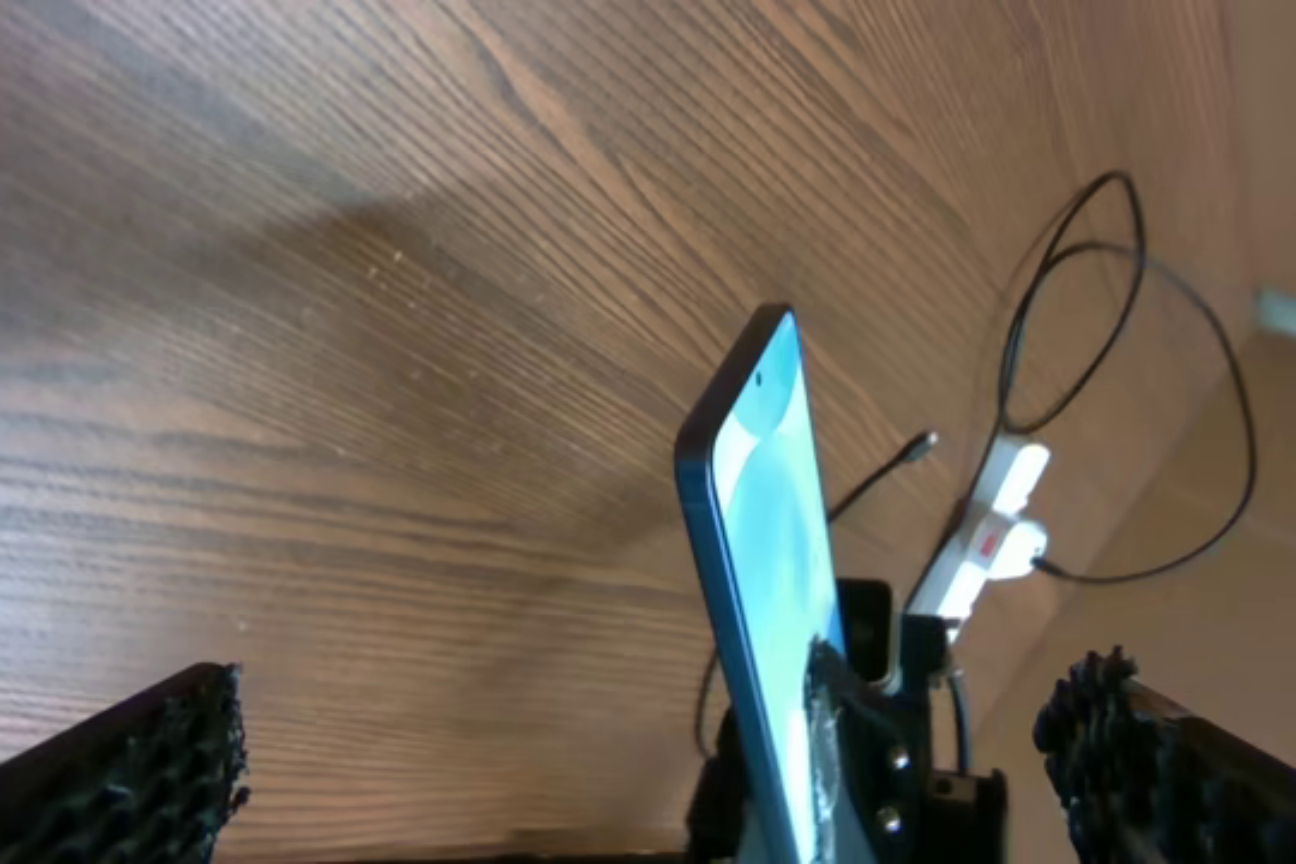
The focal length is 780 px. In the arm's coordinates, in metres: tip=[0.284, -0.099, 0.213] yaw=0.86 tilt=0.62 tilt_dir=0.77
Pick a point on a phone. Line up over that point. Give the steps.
Phone: pixel (750, 476)
Going straight down, the gripper lands at: (229, 260)
Error right in the image ≈ 0.066 m
Error up in the image ≈ -0.014 m
Image right, in the arm's axes = (cos(yaw), sin(yaw)) = (cos(0.86), sin(0.86)) = (0.652, 0.758)
Image up, in the arm's axes = (-sin(yaw), cos(yaw)) = (-0.758, 0.652)
Move = error right × image right + error up × image up = 0.066 × (0.652, 0.758) + (-0.014) × (-0.758, 0.652) = (0.054, 0.041) m
New position = tip + move = (0.284, -0.099) + (0.054, 0.041) = (0.338, -0.058) m
Length of the move = √(0.054² + 0.041²) = 0.068 m
Lined up already (within 0.02 m)? 0.068 ≥ 0.02, so no
